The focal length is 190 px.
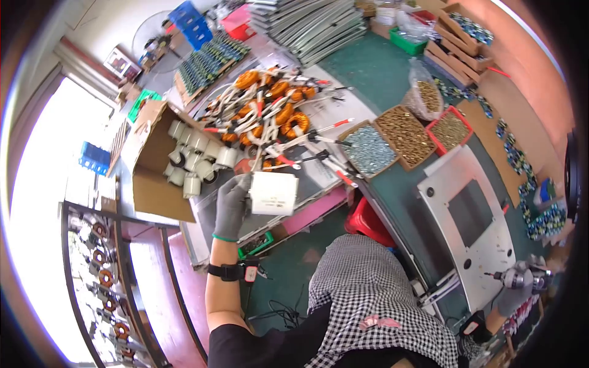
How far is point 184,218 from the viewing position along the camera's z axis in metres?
0.660

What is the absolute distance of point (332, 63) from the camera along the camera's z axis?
740mm

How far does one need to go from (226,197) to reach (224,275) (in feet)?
0.505

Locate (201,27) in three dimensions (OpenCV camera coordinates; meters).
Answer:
(-1.363, -2.266, 1.958)

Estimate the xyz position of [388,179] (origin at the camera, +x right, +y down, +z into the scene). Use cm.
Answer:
(31.0, 1.1, 55.3)

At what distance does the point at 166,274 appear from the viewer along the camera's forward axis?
97.2 cm

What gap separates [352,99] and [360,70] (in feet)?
0.664

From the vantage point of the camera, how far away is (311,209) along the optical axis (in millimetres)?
1003

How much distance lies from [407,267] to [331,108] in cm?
66.6

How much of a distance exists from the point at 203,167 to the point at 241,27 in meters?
0.969

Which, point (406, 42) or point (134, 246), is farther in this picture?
point (134, 246)

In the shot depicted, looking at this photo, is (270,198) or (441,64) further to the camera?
(441,64)

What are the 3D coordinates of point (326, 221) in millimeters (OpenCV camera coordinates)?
(240, 308, 1258)

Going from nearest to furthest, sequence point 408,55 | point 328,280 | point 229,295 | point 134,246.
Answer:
1. point 229,295
2. point 328,280
3. point 408,55
4. point 134,246

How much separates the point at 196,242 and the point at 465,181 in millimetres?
1005

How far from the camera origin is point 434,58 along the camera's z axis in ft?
1.848

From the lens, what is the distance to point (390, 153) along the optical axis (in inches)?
21.46

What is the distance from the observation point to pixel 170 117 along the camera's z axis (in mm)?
723

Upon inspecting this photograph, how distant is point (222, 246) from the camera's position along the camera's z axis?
1.071 feet

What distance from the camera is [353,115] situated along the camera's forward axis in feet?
2.084

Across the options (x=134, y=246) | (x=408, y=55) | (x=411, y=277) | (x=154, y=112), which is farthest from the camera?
(x=134, y=246)

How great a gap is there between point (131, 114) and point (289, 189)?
2383 millimetres

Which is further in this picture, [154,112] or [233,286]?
[154,112]
